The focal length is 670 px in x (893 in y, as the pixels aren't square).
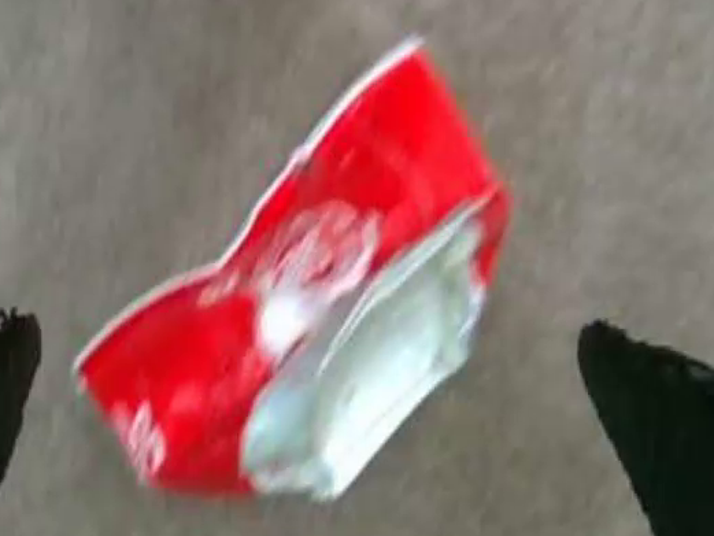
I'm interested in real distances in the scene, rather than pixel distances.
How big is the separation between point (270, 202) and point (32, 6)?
0.134 meters

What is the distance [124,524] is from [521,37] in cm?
22.2

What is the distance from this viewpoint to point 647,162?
0.960 ft

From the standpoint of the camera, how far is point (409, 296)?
23.5 cm

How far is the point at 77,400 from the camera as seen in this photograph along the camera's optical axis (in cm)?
24.9

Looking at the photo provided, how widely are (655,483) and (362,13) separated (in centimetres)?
22.0

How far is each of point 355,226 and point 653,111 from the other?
139 mm

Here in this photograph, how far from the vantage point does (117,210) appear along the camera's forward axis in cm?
26.7

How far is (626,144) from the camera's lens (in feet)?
0.963

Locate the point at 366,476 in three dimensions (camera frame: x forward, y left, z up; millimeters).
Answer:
(252, -3, -60)

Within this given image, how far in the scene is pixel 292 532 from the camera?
0.245m

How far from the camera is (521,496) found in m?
0.256

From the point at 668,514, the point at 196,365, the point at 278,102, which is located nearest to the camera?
the point at 668,514

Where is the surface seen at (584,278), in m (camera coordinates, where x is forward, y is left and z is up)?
(0.279, -0.088, -0.004)

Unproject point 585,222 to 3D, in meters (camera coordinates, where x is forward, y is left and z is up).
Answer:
(0.285, -0.090, 0.013)

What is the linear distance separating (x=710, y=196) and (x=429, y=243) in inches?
5.10

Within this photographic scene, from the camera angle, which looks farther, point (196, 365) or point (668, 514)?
point (196, 365)

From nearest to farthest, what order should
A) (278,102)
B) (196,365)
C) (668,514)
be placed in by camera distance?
1. (668,514)
2. (196,365)
3. (278,102)

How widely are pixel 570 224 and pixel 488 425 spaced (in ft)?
0.234

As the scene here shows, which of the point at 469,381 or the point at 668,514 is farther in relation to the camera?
the point at 469,381

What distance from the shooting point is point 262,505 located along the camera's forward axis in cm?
24.6

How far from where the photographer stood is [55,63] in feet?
0.917
